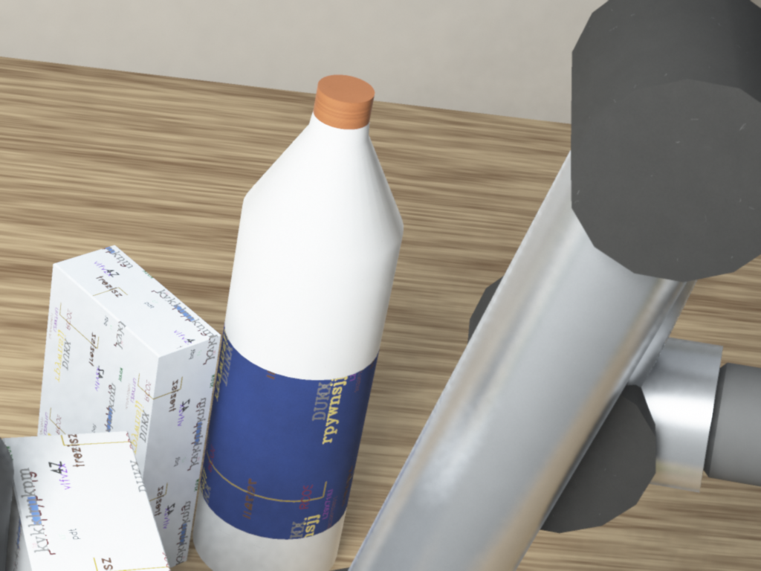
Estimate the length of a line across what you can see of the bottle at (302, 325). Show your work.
Real span ≈ 8.6 cm
Opposite edges: (226, 314), (380, 338)
Span in the image = √((380 - 226)² + (338 - 314)²) = 156 px
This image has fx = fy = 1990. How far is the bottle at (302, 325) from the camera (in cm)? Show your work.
Distance from the camera = focal length × real span / span in the image = 1990 × 8.6 / 156 = 109.7 cm
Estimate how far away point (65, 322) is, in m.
1.123
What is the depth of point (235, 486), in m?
1.133
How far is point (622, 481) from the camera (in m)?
0.880
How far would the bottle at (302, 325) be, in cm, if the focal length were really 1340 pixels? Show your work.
Distance from the camera = focal length × real span / span in the image = 1340 × 8.6 / 156 = 73.9 cm
